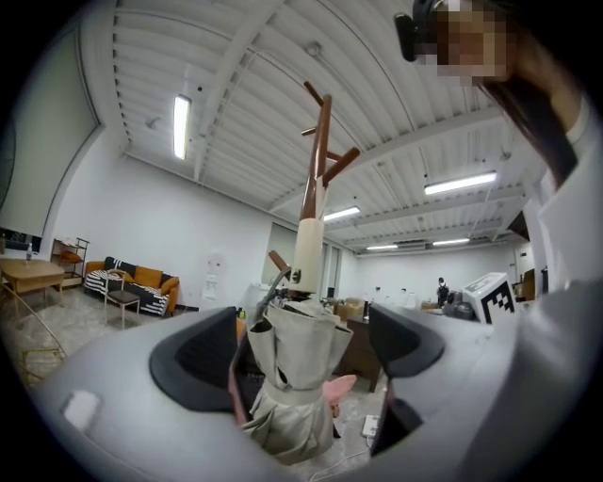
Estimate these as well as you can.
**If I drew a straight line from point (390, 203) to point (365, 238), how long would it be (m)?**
~2.305m

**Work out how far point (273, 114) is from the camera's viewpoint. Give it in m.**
Around 1.331m.

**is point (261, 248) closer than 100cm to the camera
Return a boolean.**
false

